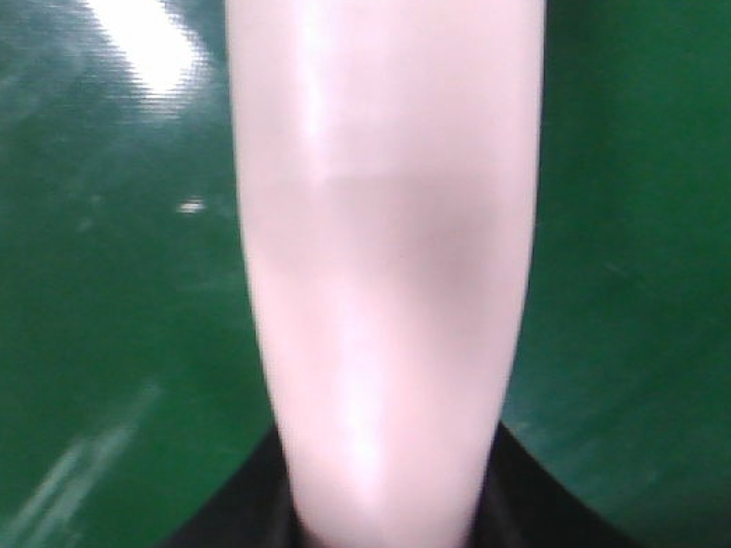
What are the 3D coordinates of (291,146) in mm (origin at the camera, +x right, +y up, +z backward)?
(-9, 15, -82)

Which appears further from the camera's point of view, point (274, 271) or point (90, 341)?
point (90, 341)

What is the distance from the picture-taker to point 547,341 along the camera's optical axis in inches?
6.97

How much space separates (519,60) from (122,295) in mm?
118

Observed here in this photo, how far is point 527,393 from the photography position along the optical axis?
183 mm

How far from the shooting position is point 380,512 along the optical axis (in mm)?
87

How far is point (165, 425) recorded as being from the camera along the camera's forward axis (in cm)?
18.1

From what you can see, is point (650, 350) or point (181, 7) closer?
point (181, 7)

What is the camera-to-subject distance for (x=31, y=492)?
0.614ft

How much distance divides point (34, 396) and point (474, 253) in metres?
0.136

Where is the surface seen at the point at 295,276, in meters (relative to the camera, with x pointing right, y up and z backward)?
(-0.009, 0.000, -0.087)

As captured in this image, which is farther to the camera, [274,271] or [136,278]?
[136,278]

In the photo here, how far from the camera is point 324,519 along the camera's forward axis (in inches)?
3.45

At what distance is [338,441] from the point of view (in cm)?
8.7

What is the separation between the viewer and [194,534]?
7.6 centimetres

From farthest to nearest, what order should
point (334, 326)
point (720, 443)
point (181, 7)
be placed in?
point (720, 443), point (181, 7), point (334, 326)

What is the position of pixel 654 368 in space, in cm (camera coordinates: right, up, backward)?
(7.8, -2.6, -18.6)

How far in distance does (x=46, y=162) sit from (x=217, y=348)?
58 millimetres

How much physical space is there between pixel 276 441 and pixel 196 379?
0.085 metres

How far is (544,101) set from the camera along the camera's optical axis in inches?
6.18

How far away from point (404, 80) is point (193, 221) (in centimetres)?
9.5

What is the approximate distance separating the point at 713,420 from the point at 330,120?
6.35 inches

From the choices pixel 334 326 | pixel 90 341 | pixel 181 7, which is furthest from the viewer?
pixel 90 341
